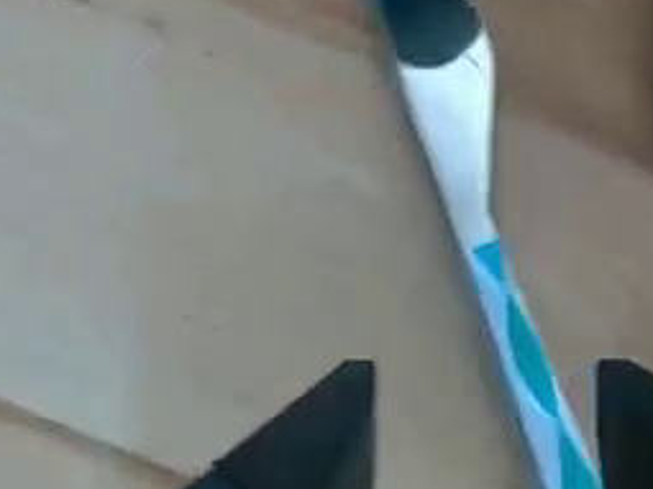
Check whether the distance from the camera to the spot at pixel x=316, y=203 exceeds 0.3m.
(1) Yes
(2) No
(2) No

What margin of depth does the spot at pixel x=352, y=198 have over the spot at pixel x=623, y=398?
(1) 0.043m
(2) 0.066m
(2) 0.066m

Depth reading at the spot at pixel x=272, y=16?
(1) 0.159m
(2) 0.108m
(1) 0.159m

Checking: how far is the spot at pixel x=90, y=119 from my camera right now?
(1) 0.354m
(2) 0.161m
(2) 0.161m

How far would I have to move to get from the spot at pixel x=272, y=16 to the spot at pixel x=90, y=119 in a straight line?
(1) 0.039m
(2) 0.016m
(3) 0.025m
(1) 0.039m

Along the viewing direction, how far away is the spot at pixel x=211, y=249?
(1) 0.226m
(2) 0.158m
(2) 0.158m

